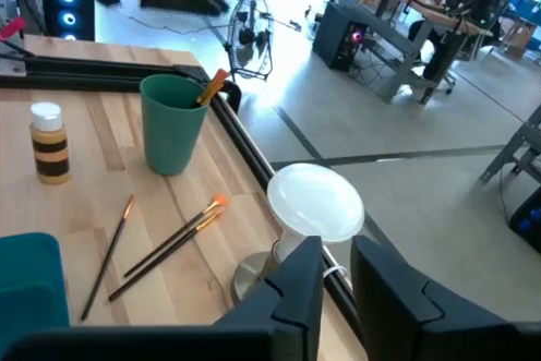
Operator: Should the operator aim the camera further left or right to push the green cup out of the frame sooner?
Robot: Right
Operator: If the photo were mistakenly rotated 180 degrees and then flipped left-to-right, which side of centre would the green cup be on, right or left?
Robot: Left
